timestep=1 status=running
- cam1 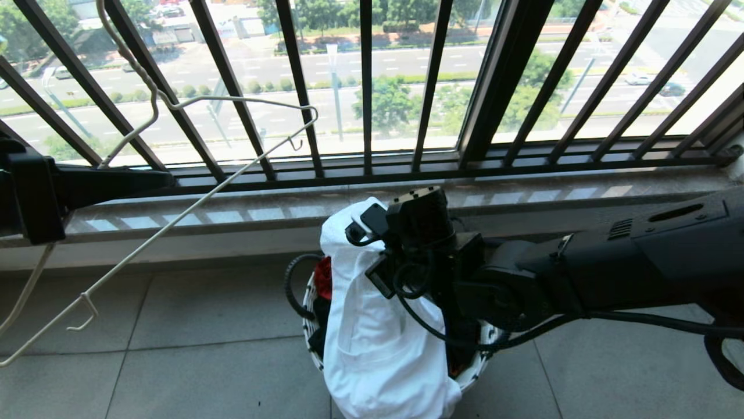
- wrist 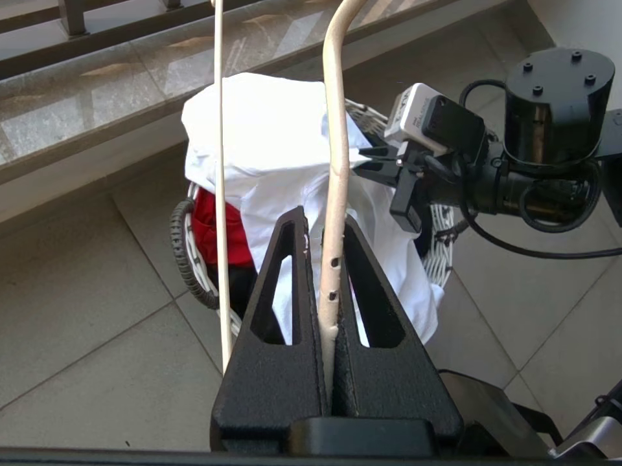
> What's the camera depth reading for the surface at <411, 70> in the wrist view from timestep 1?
114 cm
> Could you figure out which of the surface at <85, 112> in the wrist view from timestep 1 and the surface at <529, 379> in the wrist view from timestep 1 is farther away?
the surface at <529, 379> in the wrist view from timestep 1
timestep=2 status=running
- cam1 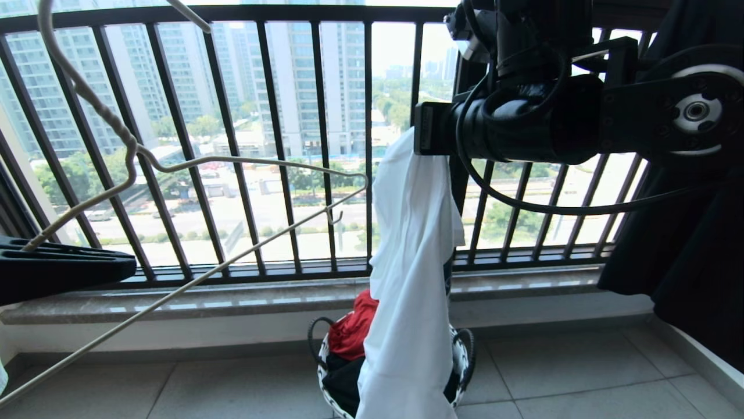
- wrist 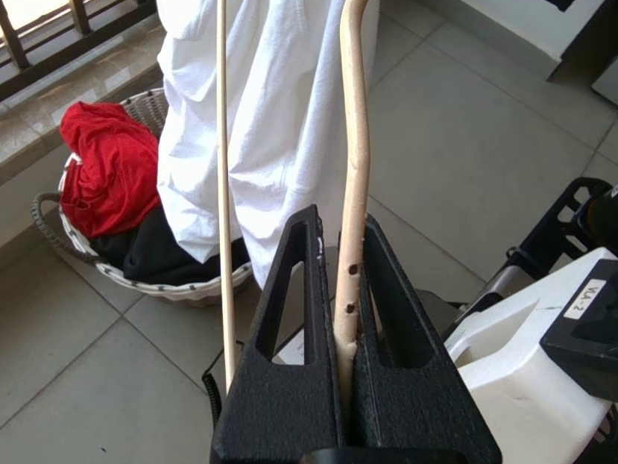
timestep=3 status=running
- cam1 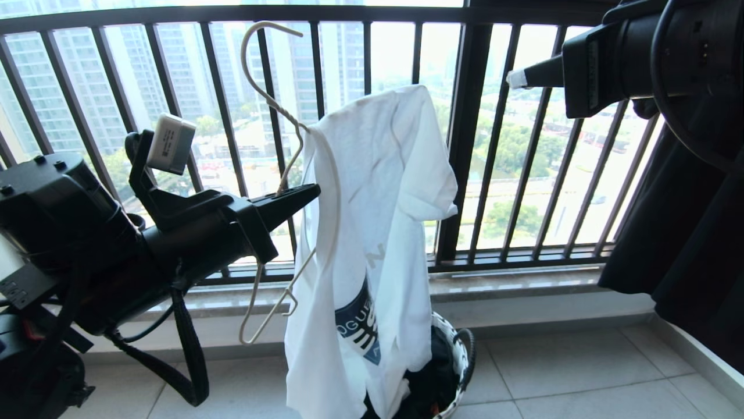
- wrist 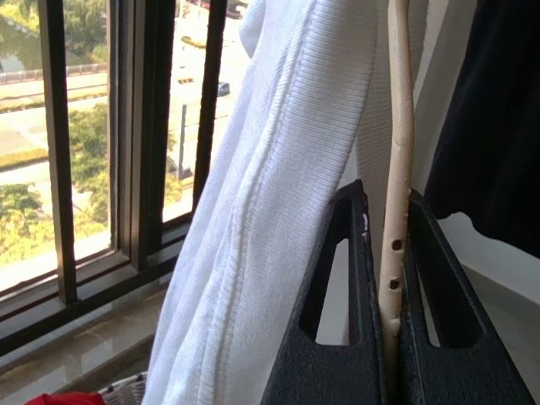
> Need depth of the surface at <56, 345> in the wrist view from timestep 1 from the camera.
66 cm
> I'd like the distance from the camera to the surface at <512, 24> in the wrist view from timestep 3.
65 cm
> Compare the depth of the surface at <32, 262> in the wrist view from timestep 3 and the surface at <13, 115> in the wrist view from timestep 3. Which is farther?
the surface at <32, 262> in the wrist view from timestep 3
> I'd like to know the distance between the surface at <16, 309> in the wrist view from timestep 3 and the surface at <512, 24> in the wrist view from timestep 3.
80 cm
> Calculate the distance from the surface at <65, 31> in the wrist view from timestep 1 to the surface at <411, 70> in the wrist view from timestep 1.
89 cm
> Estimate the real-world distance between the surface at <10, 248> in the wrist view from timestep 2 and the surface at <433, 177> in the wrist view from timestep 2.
98 cm
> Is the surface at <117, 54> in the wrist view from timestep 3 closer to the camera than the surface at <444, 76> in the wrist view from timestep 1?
yes
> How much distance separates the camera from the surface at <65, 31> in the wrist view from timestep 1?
46 cm
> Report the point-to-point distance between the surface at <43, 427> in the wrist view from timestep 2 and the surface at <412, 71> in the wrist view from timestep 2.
126 cm
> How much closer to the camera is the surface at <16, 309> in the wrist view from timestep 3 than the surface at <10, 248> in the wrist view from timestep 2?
17 cm
